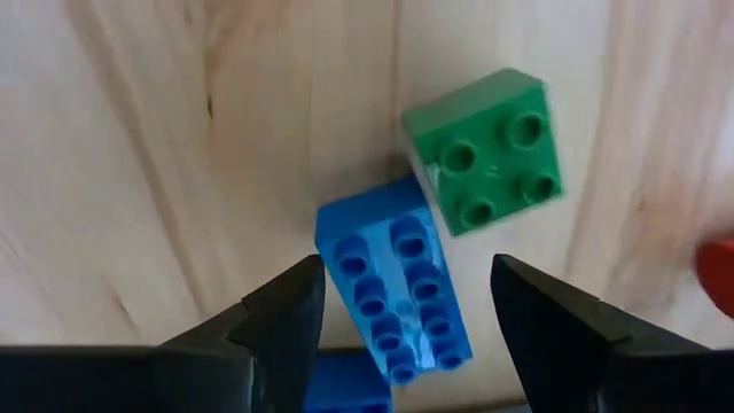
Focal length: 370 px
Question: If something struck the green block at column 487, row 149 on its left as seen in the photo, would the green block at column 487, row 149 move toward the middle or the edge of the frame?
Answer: the edge

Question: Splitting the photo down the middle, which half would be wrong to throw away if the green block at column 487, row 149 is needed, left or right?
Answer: right

